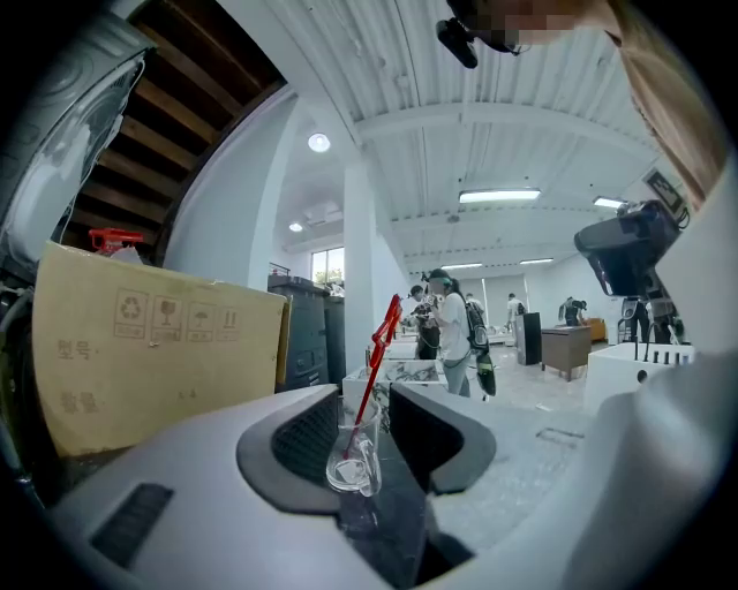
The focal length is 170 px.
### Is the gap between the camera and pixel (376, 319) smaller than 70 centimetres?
nope

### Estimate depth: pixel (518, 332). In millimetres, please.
~3022 millimetres

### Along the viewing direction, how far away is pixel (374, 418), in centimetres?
~16.5 centimetres

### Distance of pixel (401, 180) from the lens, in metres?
~2.074 metres

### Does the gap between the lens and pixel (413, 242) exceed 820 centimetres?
nope

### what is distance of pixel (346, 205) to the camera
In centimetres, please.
~151.4 centimetres

